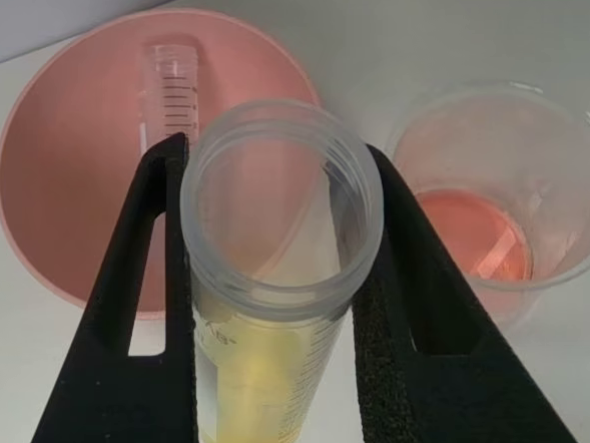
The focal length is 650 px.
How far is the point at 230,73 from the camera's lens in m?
0.320

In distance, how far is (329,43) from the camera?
378 millimetres

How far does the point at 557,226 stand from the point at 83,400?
26.6cm

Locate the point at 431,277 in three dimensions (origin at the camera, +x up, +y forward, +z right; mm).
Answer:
(-8, 95, 19)

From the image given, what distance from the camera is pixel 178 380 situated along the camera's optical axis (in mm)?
77

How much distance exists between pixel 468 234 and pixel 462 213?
0.011m

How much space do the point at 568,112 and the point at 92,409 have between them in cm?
21.9

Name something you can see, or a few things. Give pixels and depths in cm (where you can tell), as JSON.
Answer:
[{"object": "pink bowl", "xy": [74, 153], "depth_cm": 32.2}, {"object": "empty clear tube", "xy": [170, 87]}]

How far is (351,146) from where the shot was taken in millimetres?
107

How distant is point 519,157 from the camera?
0.963 ft

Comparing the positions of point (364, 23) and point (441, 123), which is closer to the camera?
point (441, 123)

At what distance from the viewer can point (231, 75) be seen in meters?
0.320

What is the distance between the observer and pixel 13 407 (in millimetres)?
323

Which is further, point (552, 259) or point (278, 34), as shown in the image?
point (278, 34)

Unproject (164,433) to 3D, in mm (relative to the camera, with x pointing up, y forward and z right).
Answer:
(-23, 70, -14)

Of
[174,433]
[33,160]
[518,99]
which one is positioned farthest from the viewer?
[33,160]

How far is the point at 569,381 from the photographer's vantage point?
31.6cm

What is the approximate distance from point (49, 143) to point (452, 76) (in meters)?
0.221
